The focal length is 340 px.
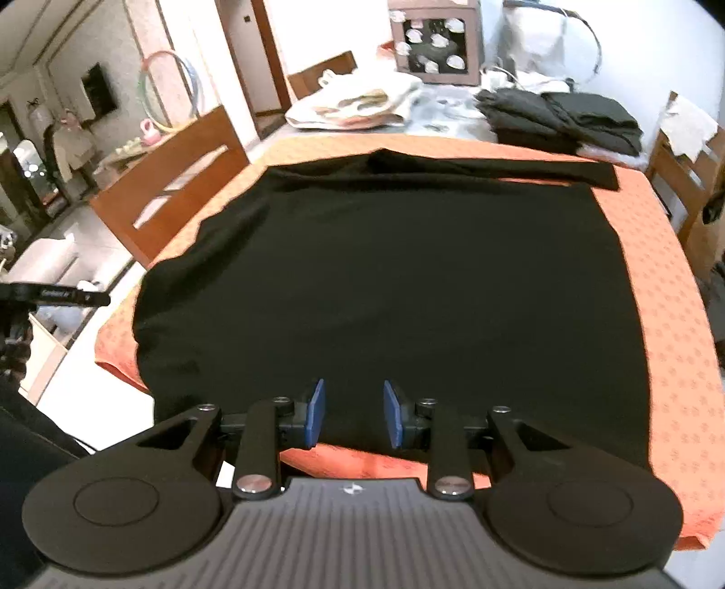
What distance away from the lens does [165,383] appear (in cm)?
31.4

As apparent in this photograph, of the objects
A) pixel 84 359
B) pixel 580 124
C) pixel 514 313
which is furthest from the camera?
pixel 84 359

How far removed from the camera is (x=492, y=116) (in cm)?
50.4

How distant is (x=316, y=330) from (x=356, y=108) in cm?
52.4

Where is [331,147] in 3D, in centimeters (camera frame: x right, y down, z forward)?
(-5.0, -32.3, 63.6)

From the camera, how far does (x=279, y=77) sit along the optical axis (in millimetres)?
3150

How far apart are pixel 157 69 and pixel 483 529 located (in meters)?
3.63

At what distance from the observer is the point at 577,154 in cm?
49.3

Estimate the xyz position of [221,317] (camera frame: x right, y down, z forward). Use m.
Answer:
(-0.151, 0.013, 0.360)

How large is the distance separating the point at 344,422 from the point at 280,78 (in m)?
4.05

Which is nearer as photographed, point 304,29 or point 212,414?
point 212,414

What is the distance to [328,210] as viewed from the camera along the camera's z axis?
0.47 m

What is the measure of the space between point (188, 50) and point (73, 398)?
274.8 centimetres

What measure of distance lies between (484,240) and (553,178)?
0.727ft

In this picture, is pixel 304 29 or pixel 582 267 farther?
pixel 304 29

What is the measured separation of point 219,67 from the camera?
7.253ft

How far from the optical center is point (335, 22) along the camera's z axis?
995 mm

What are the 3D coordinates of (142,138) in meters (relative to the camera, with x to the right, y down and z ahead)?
(-2.132, -1.676, 2.570)

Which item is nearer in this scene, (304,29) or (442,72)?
(442,72)

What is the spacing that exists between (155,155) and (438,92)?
0.79 m

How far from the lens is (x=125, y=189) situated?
1.771 feet

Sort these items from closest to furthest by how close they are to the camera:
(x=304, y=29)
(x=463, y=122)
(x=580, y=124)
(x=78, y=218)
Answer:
(x=580, y=124), (x=463, y=122), (x=304, y=29), (x=78, y=218)

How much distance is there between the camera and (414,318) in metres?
0.32
